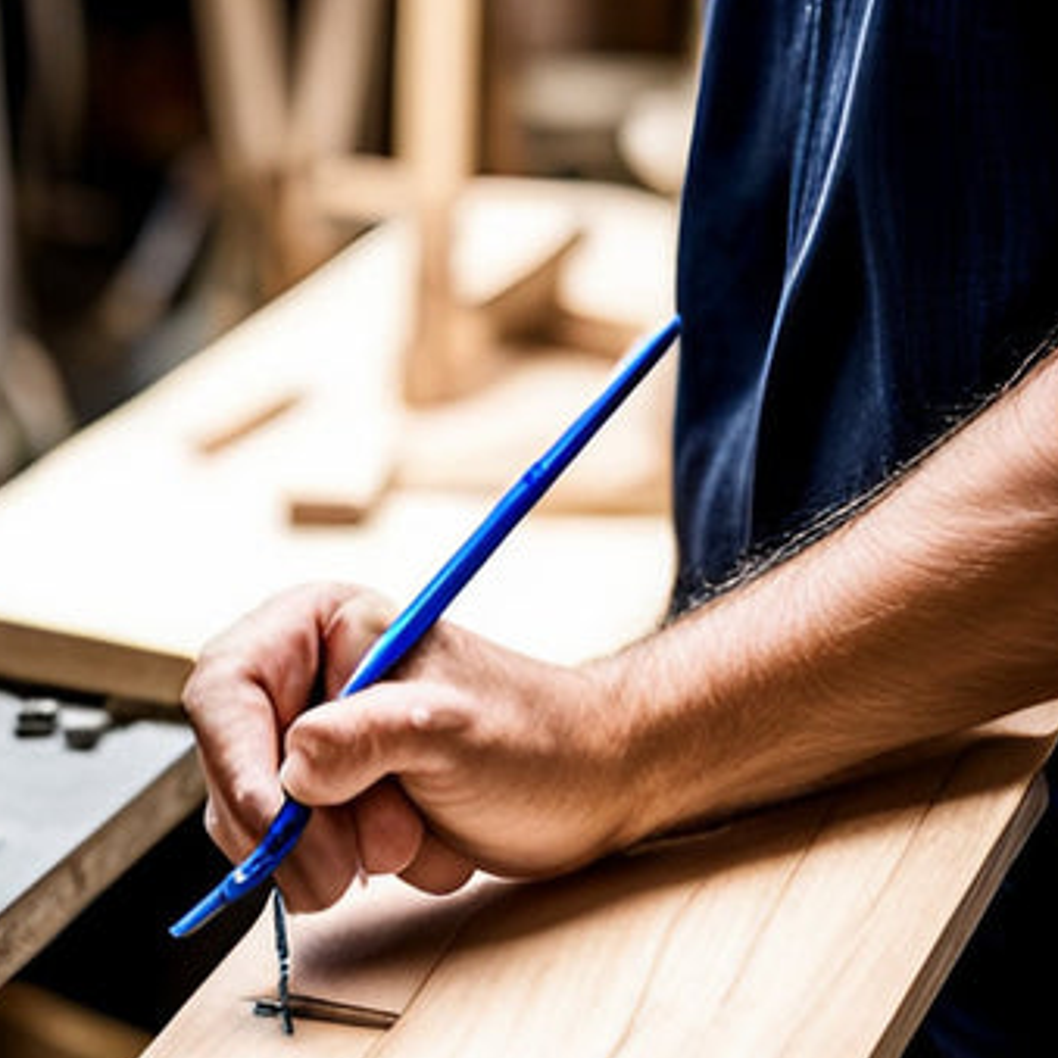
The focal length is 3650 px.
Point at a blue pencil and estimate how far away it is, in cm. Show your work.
Position in the image: (441, 600)
Edges: (185, 931), (672, 319)
Span in pixels = sqrt((672 - 185)^2 + (931 - 319)^2) = 782 px
Real span ≈ 20.5 cm
Distance from the camera = focal length * real span / span in pixels = 3650 * 20.5 / 782 = 95.7 cm
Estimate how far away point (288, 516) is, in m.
1.27
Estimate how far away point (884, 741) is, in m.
0.98
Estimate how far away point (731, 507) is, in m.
1.10
